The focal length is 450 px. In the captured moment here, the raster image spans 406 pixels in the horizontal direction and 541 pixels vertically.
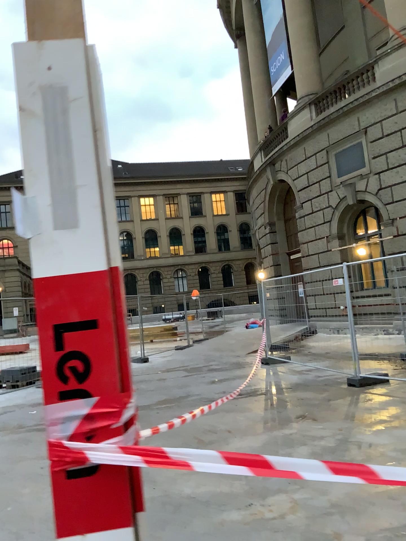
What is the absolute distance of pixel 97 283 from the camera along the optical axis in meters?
0.90

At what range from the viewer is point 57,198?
88 centimetres

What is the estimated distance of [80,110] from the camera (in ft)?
3.04

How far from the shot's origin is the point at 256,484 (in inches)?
141

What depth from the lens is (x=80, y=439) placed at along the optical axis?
0.88 meters

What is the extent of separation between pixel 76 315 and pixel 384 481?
11.2ft

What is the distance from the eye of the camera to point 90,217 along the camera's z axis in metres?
0.90

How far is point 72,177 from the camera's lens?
89 centimetres

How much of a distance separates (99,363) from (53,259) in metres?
0.23

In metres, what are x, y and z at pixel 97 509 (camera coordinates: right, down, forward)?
(-0.20, 0.47, 0.87)

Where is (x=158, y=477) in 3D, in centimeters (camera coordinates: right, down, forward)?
(-38, 186, 392)

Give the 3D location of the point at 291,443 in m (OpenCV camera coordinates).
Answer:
(0.89, 1.78, 4.47)

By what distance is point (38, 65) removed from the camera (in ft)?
3.05

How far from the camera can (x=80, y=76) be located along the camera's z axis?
36.8 inches

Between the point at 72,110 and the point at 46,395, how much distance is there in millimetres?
583

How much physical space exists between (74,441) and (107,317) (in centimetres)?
25

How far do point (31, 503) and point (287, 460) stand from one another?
2166 millimetres
